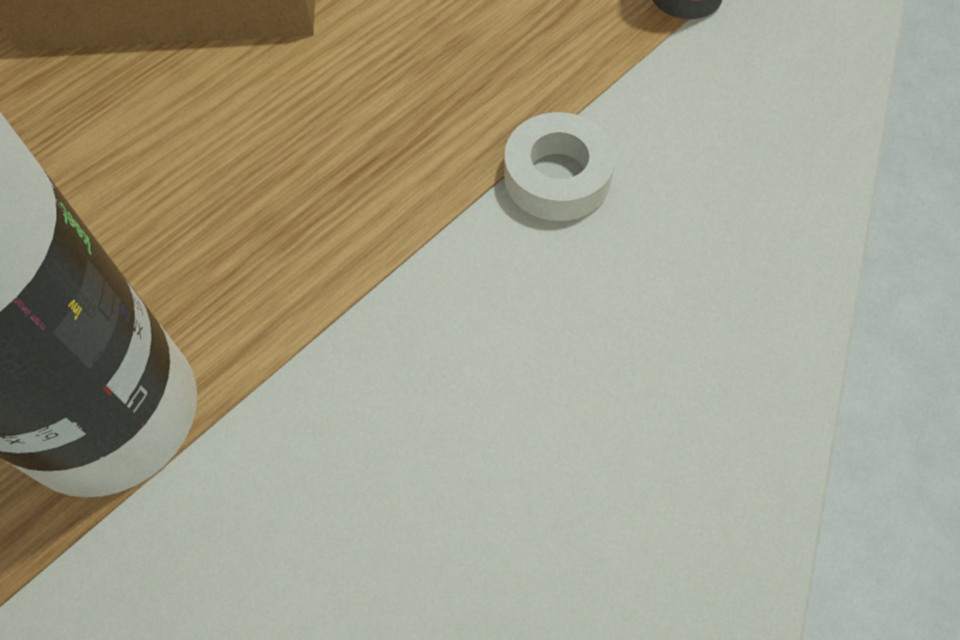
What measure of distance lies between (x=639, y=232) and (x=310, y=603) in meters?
0.253

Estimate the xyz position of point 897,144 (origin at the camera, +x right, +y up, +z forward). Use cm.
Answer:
(72.4, 30.4, 148.5)

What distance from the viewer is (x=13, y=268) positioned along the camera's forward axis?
10.47 inches

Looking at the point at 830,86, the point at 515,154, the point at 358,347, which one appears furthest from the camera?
the point at 830,86

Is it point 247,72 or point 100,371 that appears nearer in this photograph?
point 100,371

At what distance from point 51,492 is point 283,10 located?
301 mm

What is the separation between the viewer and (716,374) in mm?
428

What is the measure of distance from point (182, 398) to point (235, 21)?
0.812ft

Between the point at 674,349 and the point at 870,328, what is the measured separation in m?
1.021

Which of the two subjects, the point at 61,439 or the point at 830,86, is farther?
the point at 830,86

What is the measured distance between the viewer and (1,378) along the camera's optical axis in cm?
29.1

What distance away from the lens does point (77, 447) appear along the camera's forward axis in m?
0.350

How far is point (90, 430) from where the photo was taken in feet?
1.134

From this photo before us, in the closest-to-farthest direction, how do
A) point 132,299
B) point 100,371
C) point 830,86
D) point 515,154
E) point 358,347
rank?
1. point 100,371
2. point 132,299
3. point 358,347
4. point 515,154
5. point 830,86

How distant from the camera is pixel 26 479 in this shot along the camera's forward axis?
404 millimetres

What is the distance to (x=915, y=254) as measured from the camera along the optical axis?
138.3cm

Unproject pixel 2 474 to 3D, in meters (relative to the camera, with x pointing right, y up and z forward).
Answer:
(-0.226, -0.073, 0.406)

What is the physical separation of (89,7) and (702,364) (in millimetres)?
405

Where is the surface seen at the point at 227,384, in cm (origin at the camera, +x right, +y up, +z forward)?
(-12.5, -3.2, 42.6)

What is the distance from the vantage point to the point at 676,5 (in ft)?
1.737

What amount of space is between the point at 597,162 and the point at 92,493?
0.987 feet

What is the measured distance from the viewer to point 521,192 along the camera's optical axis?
0.460 meters

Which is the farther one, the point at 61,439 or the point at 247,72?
the point at 247,72
